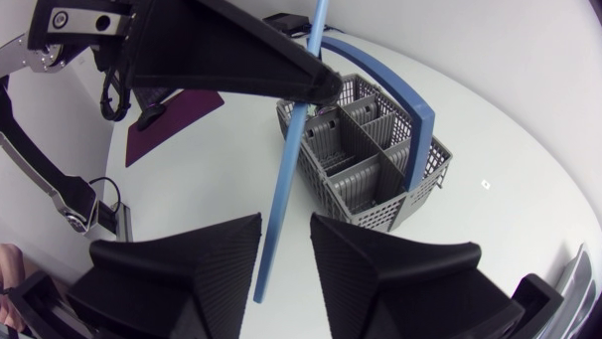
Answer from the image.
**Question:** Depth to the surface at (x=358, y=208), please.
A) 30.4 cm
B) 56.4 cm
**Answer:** A)

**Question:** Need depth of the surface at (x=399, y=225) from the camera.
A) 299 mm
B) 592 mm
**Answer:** A)

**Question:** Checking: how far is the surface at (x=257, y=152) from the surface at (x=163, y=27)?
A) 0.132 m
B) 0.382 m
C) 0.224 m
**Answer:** B)

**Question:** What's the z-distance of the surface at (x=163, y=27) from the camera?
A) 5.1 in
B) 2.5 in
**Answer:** B)

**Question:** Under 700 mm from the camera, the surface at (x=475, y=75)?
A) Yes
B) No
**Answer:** A)

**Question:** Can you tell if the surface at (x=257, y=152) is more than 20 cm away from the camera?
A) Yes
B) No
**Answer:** A)

